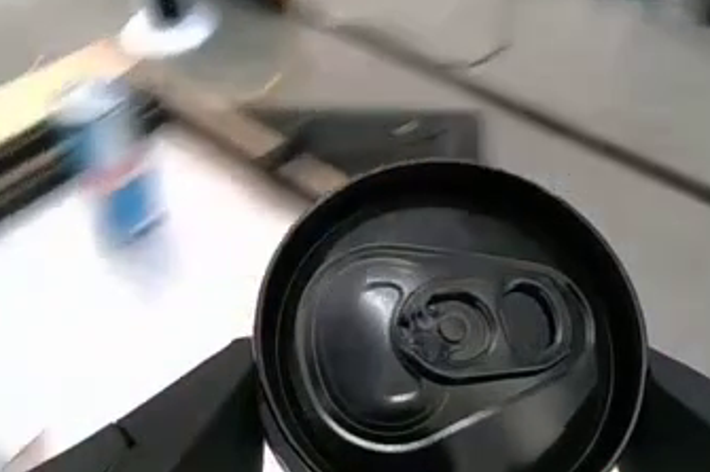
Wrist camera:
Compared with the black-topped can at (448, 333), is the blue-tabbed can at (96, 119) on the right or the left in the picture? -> left
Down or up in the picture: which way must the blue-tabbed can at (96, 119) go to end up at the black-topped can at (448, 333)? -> down
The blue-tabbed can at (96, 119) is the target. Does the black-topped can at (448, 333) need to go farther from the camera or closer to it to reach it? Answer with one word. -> farther
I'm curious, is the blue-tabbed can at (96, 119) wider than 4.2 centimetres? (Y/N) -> Y
